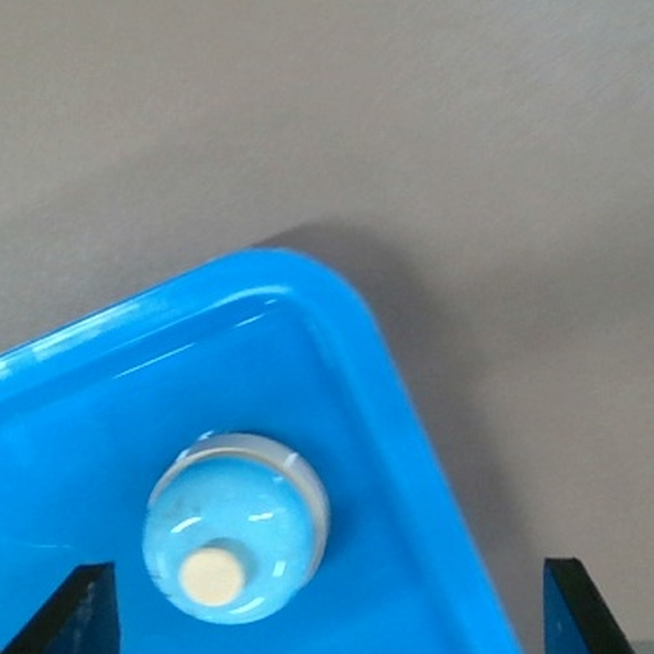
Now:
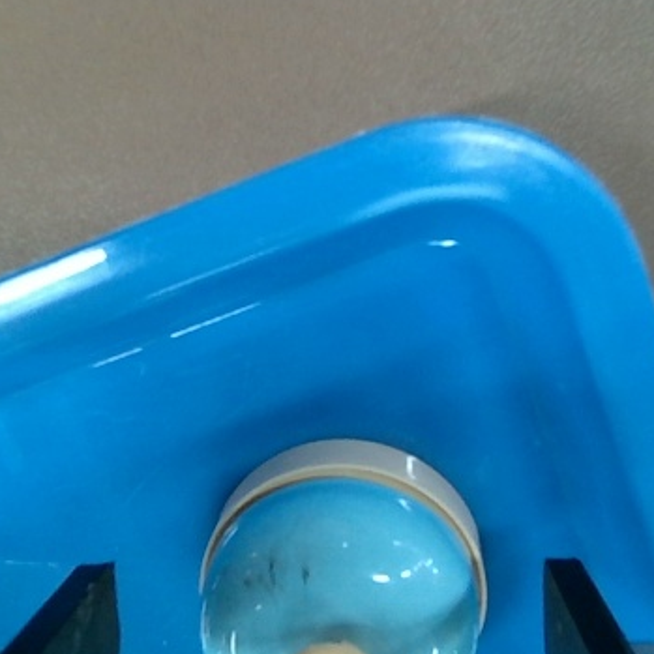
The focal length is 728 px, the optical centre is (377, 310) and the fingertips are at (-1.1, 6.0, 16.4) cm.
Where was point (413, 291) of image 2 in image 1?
[271, 340]
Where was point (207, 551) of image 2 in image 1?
[149, 503]
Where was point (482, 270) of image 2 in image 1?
[304, 328]
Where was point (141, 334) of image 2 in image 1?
[106, 373]
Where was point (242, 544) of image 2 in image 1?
[165, 495]
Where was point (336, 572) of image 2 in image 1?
[218, 510]
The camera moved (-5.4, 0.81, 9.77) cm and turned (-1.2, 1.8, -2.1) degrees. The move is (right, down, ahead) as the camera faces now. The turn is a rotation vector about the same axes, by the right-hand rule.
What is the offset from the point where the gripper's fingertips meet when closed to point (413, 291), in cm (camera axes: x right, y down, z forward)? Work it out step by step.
In image 1: (271, 340)
Lens distortion: small
Corrected for the turn = (271, 340) rotated by (1.2, -1.8, 2.1) degrees = (247, 321)
Parallax in x = 247 - 413 = -166 px
Pixels from centre = 247 - 377 = -130 px
Depth = (focal length * move right - pixels from centre * move ahead) / parallax = (728 * (-5.4) - (-130) * 9.77) / (-166) = (-3931.2 - (-1270.1)) / (-166) = -2661.1 / (-166) = 16.0 cm
Right of the camera = (x - centre x) * depth / focal length = (413 - 377) * 16.0 / 728 = 0.8 cm
Down from the camera = (y - centre y) * depth / focal length = (291 - 310) * 16.0 / 728 = -0.4 cm
From the fingertips = (right, down, depth) - fingertips = (0.8, -0.4, 16.0) - (-1.1, 6.0, 16.4) = (1.9, -6.4, -0.4) cm
Between the fingers? no
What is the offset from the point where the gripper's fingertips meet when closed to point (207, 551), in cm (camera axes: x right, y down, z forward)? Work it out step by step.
In image 1: (149, 503)
Lens distortion: small
Corrected for the turn = (149, 503) rotated by (1.2, -1.8, 2.1) degrees = (118, 480)
Parallax in x = 118 - 207 = -89 px
Pixels from centre = 118 - 377 = -259 px
Depth = (focal length * move right - pixels from centre * move ahead) / parallax = (728 * (-5.4) - (-259) * 9.77) / (-89) = (-3931.2 - (-2530.43)) / (-89) = -1400.77 / (-89) = 15.7 cm
Right of the camera = (x - centre x) * depth / focal length = (207 - 377) * 15.7 / 728 = -3.7 cm
Down from the camera = (y - centre y) * depth / focal length = (551 - 310) * 15.7 / 728 = 5.2 cm
From the fingertips = (right, down, depth) - fingertips = (-3.7, 5.2, 15.7) - (-1.1, 6.0, 16.4) = (-2.6, -0.8, -0.7) cm
Between the fingers? maybe
